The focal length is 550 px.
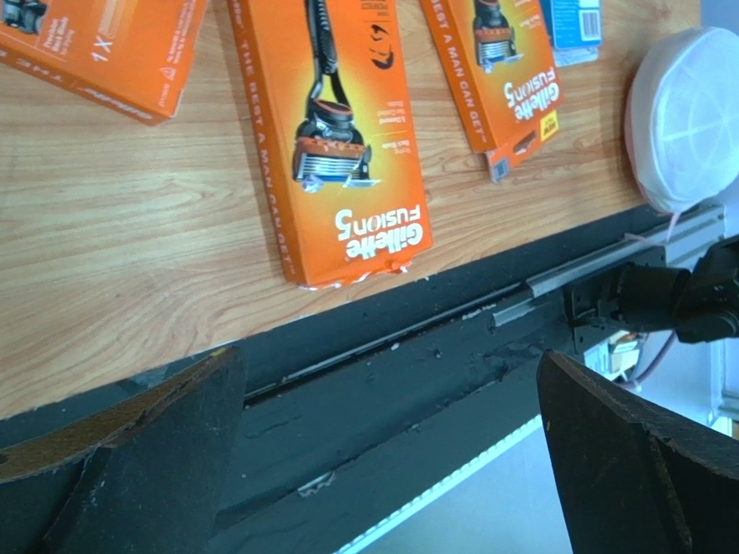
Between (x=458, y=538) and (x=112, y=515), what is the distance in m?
0.40

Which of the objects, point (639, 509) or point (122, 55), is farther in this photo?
point (122, 55)

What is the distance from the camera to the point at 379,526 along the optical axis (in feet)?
1.22

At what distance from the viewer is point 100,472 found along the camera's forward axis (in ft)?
0.25

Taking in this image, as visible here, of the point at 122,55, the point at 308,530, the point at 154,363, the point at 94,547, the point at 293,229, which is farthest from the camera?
the point at 308,530

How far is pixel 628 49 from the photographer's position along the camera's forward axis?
547mm

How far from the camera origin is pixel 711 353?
29.12 inches

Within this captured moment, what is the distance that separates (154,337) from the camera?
277 mm

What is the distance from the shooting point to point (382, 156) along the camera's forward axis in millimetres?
328

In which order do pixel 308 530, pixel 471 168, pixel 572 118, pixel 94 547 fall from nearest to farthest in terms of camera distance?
1. pixel 94 547
2. pixel 308 530
3. pixel 471 168
4. pixel 572 118

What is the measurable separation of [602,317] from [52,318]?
0.46 m

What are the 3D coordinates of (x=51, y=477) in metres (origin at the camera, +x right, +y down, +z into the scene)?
(-0.038, 0.024, 0.067)

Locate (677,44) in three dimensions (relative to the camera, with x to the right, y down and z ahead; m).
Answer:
(0.287, -0.217, 0.497)

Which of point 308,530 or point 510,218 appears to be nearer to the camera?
point 308,530

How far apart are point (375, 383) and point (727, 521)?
309mm

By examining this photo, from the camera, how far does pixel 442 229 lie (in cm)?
39.8

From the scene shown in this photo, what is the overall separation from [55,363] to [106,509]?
20.3cm

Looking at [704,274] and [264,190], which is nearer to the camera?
[264,190]

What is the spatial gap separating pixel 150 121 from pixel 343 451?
0.22 meters

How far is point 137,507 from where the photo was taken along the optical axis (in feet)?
0.29

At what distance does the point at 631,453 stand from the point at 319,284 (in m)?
0.24

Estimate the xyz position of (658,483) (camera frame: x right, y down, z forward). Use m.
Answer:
(0.043, 0.031, 0.078)

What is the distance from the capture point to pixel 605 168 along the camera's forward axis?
1.756ft
